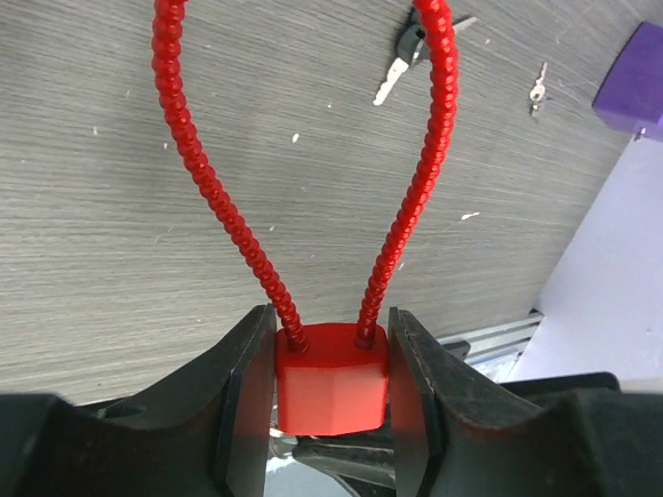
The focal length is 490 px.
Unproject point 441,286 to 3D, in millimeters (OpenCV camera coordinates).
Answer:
(115, 39, 514)

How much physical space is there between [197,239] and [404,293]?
0.240 metres

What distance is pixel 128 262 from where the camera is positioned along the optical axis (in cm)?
27.6

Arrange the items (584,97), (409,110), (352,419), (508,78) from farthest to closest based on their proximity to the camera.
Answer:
(584,97) > (508,78) > (409,110) > (352,419)

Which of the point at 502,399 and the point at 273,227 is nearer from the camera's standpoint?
the point at 502,399

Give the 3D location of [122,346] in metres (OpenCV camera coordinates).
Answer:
(-0.128, 0.060, 0.302)

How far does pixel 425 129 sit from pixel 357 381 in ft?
0.910

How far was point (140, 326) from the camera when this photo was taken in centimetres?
30.2

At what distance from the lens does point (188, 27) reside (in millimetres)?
232

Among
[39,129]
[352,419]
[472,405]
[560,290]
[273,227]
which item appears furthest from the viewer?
[560,290]

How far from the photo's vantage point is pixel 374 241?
1.326 feet

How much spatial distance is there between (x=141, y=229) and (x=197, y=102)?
7.5 centimetres

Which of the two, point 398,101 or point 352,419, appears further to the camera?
point 398,101

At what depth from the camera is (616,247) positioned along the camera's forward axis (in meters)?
0.680

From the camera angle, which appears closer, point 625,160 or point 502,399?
point 502,399

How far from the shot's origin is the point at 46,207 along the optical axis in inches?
9.22

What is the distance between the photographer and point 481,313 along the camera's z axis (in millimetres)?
617

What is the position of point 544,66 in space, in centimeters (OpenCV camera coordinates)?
(18.5, -15.8, 42.7)

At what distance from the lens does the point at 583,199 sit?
0.631m

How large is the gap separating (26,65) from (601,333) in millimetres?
740

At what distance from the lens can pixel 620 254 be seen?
2.224 feet

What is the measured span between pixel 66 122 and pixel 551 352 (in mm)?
734

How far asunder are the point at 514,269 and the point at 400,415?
1.802 feet
